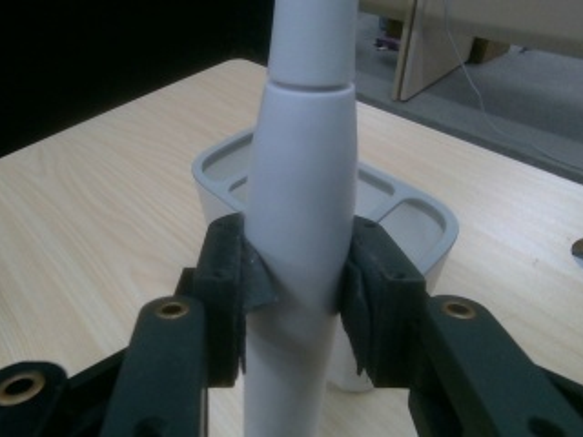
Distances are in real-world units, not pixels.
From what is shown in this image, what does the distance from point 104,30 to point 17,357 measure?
2.866 feet

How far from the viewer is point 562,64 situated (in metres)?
2.08

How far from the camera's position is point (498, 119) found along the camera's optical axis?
1743mm

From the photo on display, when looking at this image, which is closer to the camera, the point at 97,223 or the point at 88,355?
the point at 88,355

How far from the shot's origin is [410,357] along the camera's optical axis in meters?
0.08

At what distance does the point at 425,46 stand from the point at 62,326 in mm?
1818

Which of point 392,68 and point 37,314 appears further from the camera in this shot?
point 392,68

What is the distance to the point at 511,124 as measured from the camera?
1712mm

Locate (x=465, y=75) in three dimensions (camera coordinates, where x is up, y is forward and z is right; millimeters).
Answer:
(702, 2019, 845)

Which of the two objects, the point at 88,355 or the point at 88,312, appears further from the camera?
the point at 88,312

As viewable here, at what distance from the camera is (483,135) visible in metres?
1.66

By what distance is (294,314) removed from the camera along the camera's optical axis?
9.2 cm

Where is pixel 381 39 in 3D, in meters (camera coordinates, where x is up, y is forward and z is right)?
(1.037, 2.334, 0.513)

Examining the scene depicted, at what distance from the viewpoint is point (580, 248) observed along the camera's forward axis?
35.1 centimetres

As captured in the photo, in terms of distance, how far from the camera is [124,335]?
282 millimetres

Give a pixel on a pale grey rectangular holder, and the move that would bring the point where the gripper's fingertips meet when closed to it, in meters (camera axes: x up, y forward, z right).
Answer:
[416,226], offset (0.002, 0.108, 0.069)

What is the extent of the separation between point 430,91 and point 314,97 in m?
2.04

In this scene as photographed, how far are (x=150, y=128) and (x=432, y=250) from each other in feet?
1.34
